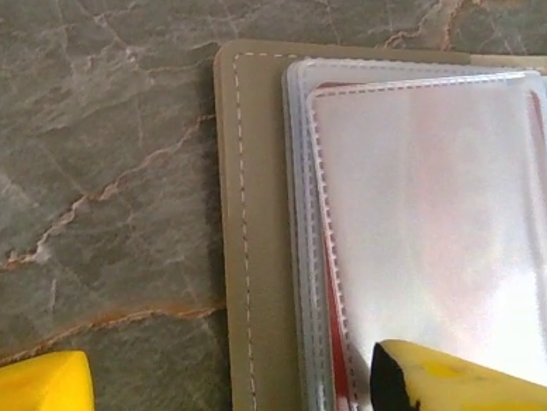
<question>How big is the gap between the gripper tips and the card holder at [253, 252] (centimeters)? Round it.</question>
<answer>2 centimeters from the fingertips.</answer>
